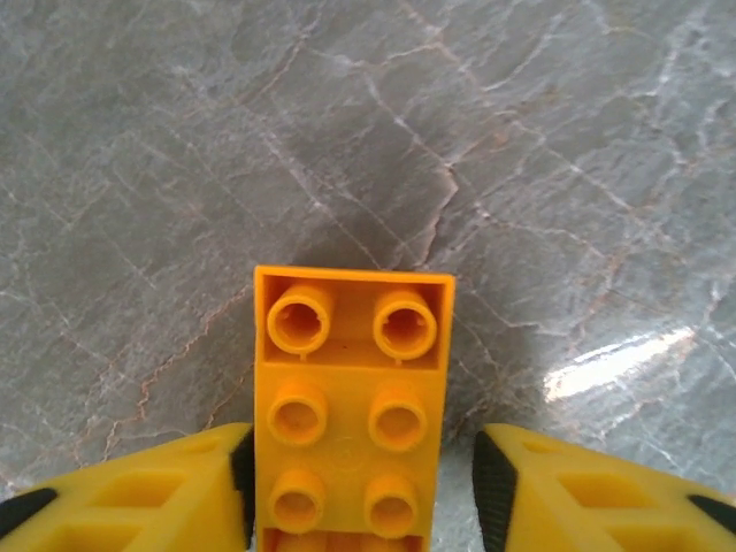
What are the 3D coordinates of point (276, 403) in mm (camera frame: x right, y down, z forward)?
(-14, 20, 72)

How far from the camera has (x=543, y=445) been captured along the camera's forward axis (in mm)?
79

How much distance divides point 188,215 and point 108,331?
0.099 ft

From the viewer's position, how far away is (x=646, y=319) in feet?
0.298

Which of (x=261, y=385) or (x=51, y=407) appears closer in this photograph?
(x=261, y=385)

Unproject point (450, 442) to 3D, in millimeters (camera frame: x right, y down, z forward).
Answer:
(19, 36, 97)

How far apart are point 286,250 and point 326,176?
0.016 metres

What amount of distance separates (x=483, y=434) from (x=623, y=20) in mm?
80

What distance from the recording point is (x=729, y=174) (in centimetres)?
8.5

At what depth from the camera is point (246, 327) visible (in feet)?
0.303

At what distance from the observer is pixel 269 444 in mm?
77

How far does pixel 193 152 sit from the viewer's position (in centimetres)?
8.6

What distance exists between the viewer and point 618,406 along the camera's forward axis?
0.311 ft

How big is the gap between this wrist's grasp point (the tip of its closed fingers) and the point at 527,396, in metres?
0.035

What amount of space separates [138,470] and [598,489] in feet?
0.235

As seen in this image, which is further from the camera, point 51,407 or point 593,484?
point 51,407

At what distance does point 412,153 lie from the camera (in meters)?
0.085

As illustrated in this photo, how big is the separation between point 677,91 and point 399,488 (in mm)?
87

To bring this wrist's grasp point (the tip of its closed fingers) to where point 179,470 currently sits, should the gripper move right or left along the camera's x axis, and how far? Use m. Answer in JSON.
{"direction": "left", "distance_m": 0.029}

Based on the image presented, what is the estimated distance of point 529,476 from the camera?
6.8 centimetres

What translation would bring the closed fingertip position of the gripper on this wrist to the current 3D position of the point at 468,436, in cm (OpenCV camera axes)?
(2.2, -0.1, 0.3)

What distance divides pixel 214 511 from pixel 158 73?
0.076 m

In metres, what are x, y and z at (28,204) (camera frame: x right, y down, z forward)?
(-0.066, -0.014, 0.088)
